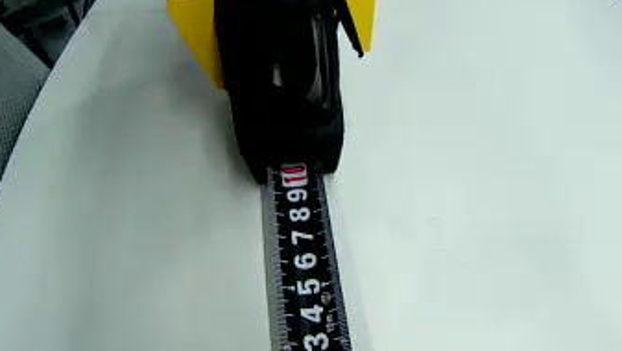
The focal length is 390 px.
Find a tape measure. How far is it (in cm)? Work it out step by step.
Location: (309, 318)
Edges: (272, 307), (343, 295)
Apparent span = √((343 - 272)² + (307 - 295)²) = 72 px
Physical span ≈ 2.5 cm
Distance = focal length · physical span / apparent span = 390 · 2.5 / 72 = 13.5 cm
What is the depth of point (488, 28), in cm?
23.9
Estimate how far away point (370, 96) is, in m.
0.20
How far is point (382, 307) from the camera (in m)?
0.14
